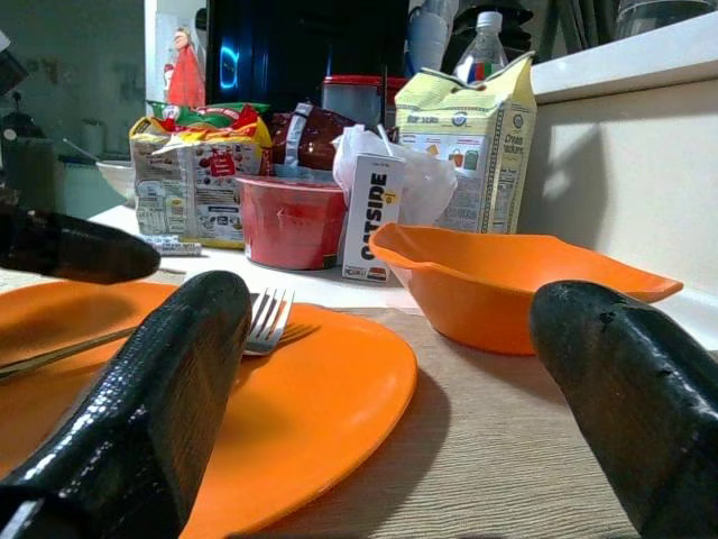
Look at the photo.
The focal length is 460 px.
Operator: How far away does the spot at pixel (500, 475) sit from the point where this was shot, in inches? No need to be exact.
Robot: 7
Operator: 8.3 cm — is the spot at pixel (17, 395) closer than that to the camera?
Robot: No
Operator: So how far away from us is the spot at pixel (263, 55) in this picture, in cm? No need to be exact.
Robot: 62
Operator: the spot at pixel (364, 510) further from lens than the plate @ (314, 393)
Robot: No
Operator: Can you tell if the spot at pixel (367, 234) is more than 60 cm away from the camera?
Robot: No
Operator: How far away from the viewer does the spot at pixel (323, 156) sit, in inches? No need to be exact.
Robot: 21
